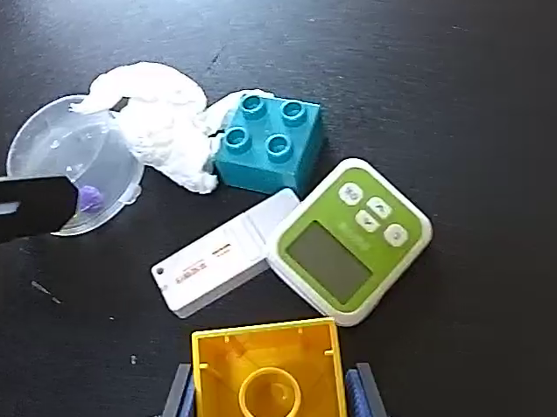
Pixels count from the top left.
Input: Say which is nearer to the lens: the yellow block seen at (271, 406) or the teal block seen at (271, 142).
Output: The yellow block.
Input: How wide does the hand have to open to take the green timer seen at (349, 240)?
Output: 4.7 cm.
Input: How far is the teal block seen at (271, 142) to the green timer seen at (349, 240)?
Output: 4.4 cm.
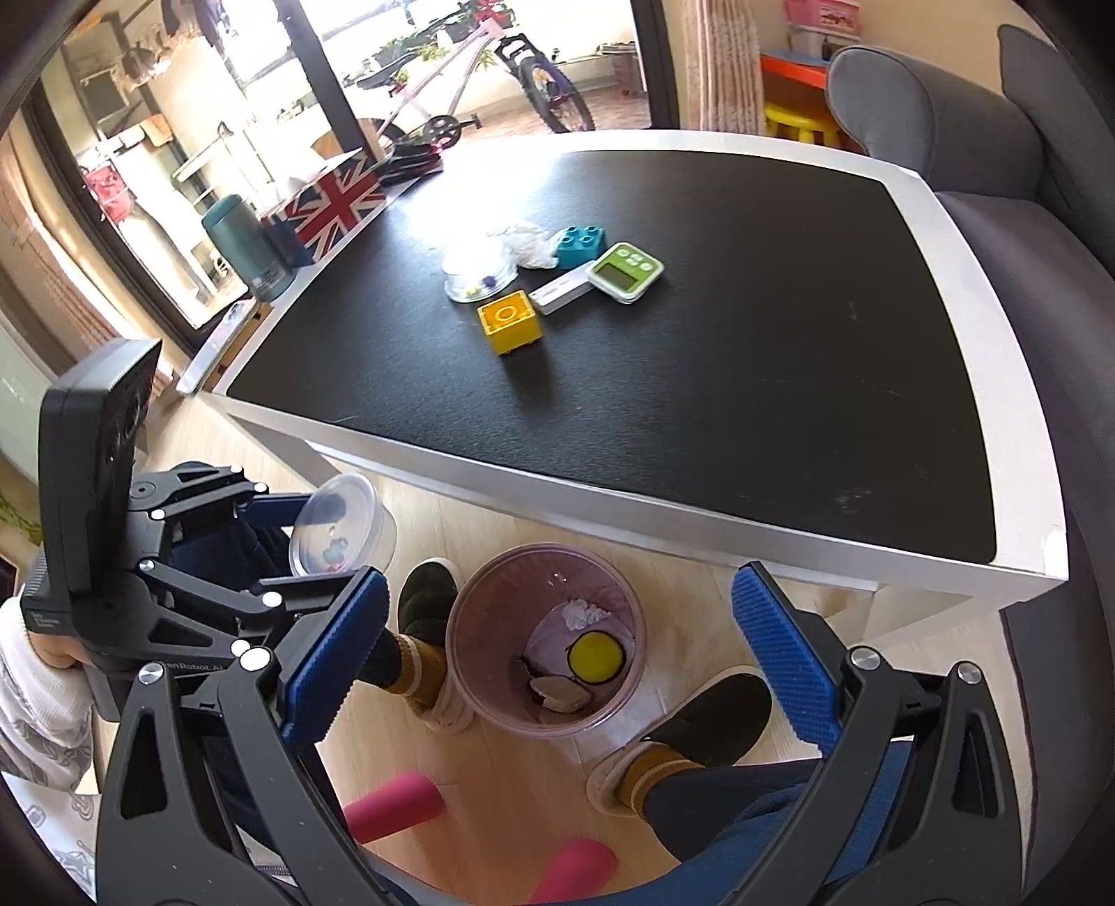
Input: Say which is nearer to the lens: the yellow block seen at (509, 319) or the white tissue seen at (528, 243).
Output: The yellow block.
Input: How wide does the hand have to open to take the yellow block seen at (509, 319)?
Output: 3.4 cm.
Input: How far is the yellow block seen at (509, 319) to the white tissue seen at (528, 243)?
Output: 8.7 cm.
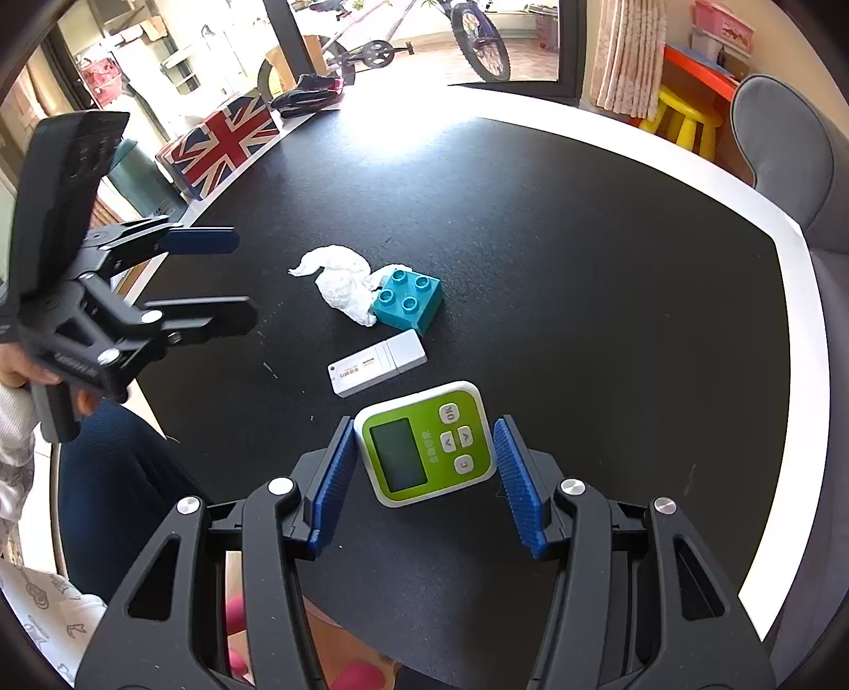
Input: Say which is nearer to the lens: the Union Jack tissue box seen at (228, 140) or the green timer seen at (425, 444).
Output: The green timer.
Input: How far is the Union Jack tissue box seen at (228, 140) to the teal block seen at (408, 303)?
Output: 40.3 cm.
